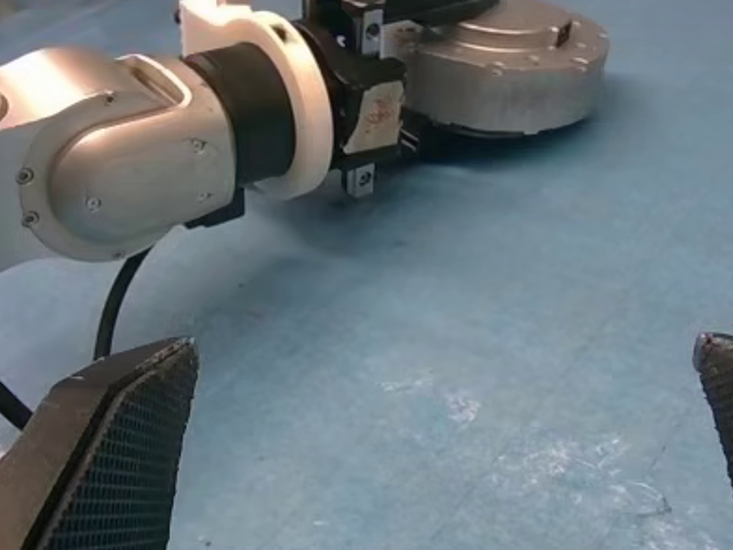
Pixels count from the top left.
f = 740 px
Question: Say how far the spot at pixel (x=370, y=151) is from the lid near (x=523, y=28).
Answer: around 3.2 in

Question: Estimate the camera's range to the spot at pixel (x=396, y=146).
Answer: around 11.4 in

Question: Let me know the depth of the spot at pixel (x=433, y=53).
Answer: around 11.3 in

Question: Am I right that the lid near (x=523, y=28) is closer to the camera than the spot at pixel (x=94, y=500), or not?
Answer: nope

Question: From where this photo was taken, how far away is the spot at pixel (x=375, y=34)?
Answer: around 10.5 in

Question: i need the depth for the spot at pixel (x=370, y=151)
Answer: around 11.2 in

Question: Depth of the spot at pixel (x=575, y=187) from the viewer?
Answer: around 11.4 in

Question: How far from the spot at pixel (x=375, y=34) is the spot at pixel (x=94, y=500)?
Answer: around 8.9 in

